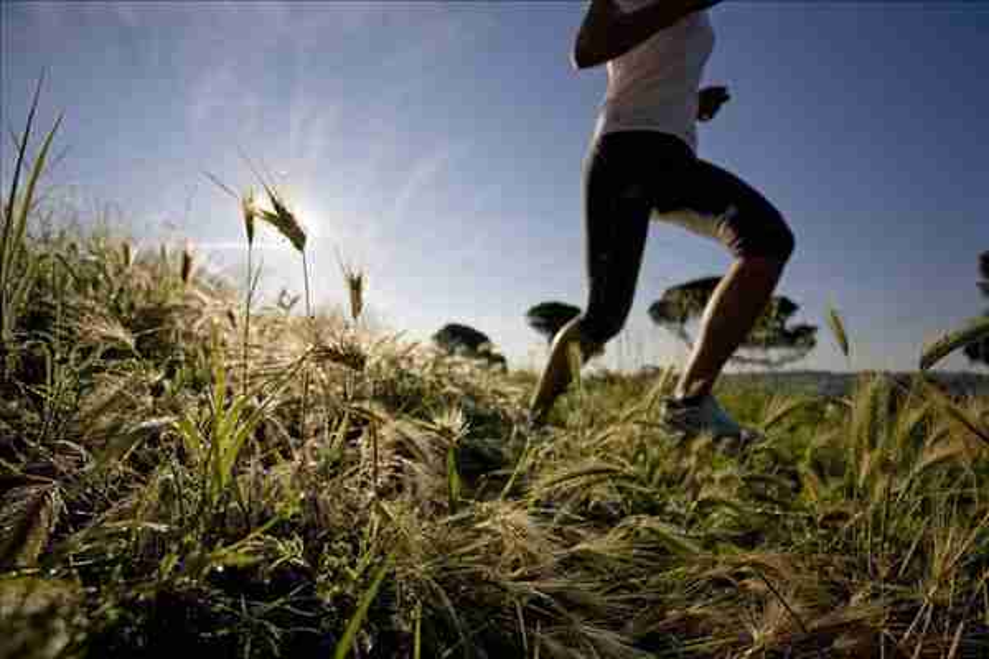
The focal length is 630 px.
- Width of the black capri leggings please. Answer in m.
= 0.43
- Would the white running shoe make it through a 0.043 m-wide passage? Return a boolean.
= False
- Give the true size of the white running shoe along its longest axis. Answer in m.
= 0.25
